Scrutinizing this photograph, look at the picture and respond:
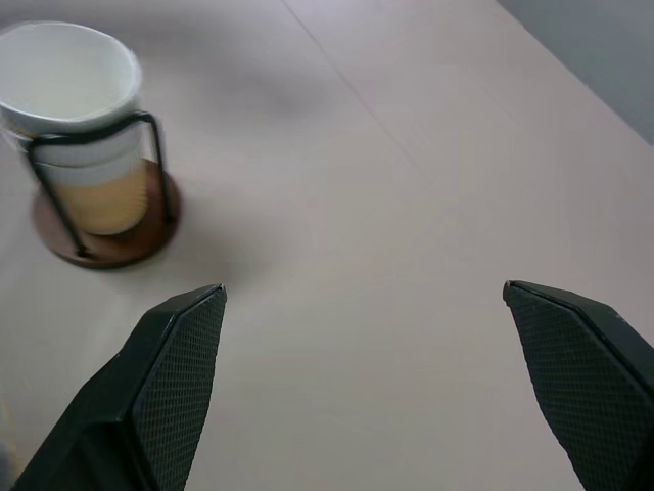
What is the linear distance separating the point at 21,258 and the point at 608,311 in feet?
1.09

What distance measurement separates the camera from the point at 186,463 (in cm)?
7.5

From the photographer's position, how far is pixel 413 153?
0.44 m

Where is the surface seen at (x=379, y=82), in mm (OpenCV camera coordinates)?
(69, -193, 474)

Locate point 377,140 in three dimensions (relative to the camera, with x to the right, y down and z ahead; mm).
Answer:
(60, -112, 430)

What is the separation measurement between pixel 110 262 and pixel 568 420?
29.0 cm

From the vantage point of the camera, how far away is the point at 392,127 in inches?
17.55

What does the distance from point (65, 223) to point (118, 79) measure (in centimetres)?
9.5

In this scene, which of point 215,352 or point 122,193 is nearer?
point 215,352

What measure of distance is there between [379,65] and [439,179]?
0.17 meters

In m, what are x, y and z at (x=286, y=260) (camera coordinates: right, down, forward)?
(-0.029, 0.012, 0.332)

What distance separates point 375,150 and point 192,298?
0.36m

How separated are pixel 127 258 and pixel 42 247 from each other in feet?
0.19

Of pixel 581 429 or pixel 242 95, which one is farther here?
pixel 242 95

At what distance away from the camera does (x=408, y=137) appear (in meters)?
0.45

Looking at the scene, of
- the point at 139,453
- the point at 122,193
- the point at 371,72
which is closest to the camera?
the point at 139,453

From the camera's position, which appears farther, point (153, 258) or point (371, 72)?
point (371, 72)

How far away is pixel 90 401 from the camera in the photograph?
60 mm

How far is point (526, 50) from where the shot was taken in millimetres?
614

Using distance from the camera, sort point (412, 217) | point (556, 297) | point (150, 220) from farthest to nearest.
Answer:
point (412, 217), point (150, 220), point (556, 297)

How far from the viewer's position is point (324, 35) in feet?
1.60

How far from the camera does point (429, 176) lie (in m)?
0.43

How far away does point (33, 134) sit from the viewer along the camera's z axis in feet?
0.63
